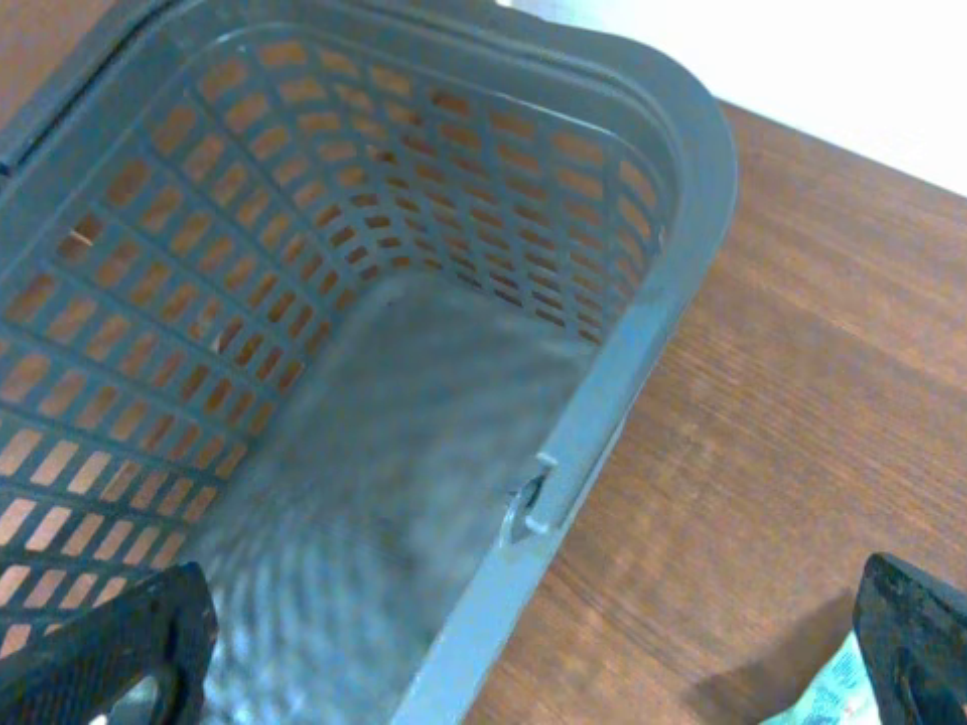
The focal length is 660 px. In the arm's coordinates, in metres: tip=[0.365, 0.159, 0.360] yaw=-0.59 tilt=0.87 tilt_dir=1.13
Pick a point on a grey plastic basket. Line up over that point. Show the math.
Grey plastic basket: pixel (289, 305)
Going straight down, the gripper lands at: (630, 629)
Gap right in the picture ≈ -0.235 m
Gap up in the picture ≈ 0.216 m
Picture right, in the arm's axes = (cos(yaw), sin(yaw)) = (cos(-0.59), sin(-0.59)) = (0.831, -0.556)
Picture up, in the arm's axes = (-sin(yaw), cos(yaw)) = (0.556, 0.831)
Move = gap right × picture right + gap up × picture up = -0.235 × (0.831, -0.556) + 0.216 × (0.556, 0.831) = (-0.075, 0.310) m
Goal = tip + move = (0.365, 0.159) + (-0.075, 0.310) = (0.290, 0.469) m
Length of the move = √((-0.075)² + 0.310²) = 0.319 m
Lined up already (within 0.02 m)? 0.319 ≥ 0.02, so no
